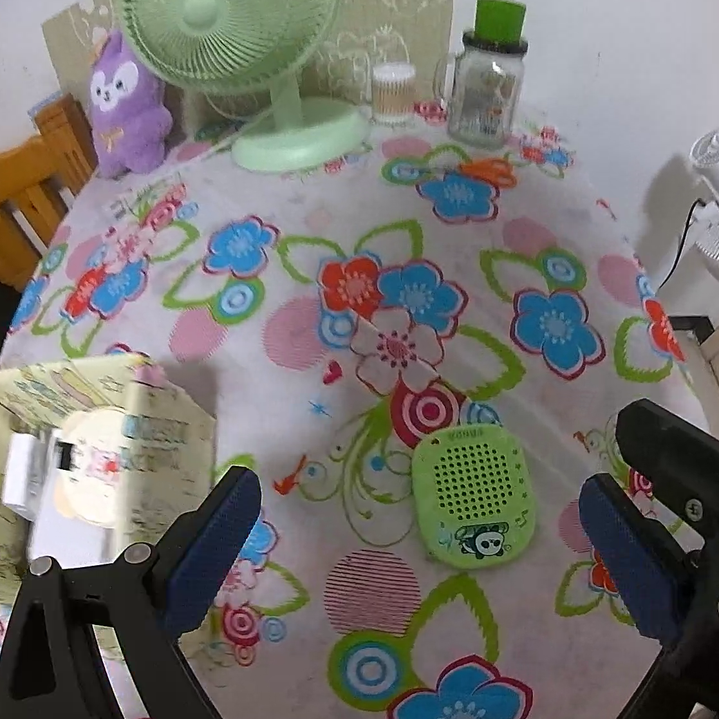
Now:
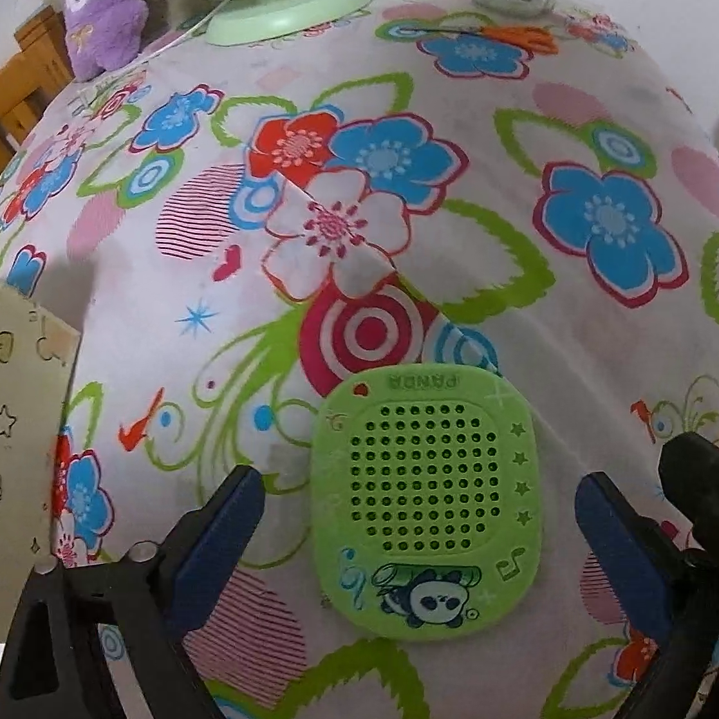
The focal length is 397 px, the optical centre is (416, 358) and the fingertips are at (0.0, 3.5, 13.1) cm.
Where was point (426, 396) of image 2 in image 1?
[468, 441]
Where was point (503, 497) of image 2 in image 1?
[513, 486]
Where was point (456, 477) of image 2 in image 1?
[488, 479]
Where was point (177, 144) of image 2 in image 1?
[252, 273]
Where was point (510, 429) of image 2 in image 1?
[511, 452]
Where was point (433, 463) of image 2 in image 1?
[476, 473]
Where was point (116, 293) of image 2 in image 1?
[243, 391]
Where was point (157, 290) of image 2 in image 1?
[280, 390]
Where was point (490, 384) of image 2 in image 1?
[499, 431]
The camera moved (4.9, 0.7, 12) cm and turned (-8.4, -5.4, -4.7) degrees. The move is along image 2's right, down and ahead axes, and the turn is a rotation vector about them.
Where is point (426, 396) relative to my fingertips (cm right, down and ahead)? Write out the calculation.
Match in image 1: (468, 441)
Lens distortion: small
Corrected for the turn = (468, 441) rotated by (8.4, 5.4, 4.7) degrees = (501, 388)
Parallax in x = 501 − 426 = 75 px
Pixels from centre = 501 − 416 = 85 px
Depth = (focal length × move right − pixels from centre × move ahead) / parallax = (397 × 4.9 − 85 × 12) / 75 = (1945.3 − 1020) / 75 = 925.3 / 75 = 12.3 cm
Right of the camera = (x − centre x) × depth / focal length = (426 − 416) × 12.3 / 397 = 0.3 cm
Down from the camera = (y − centre y) × depth / focal length = (396 − 358) × 12.3 / 397 = 1.2 cm
Offset = (right, down, depth) − fingertips = (0.3, 1.2, 12.3) − (0.0, 3.5, 13.1) = (0.3, -2.3, -0.8) cm
Would closing now pinch that exact spot? no
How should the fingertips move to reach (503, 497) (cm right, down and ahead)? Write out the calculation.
Match in image 1: (513, 486)
Lens distortion: small
Corrected for the turn = (513, 486) rotated by (8.4, 5.4, 4.7) degrees = (541, 436)
Parallax in y = 436 − 497 = -61 px
Pixels from centre = 436 − 358 = 78 px
Depth = (focal length × move down − pixels from centre × move ahead) / parallax = (397 × 0.7 − 78 × 12) / (-61) = (277.9 − 936) / (-61) = -658.1 / (-61) = 10.8 cm
Right of the camera ≈ 2.5 cm
Down from the camera ≈ 4.0 cm
Offset = (right, down, depth) − fingertips = (2.5, 4.0, 10.8) − (0.0, 3.5, 13.1) = (2.5, 0.5, -2.3) cm
Would closing now pinch that exact spot? maybe
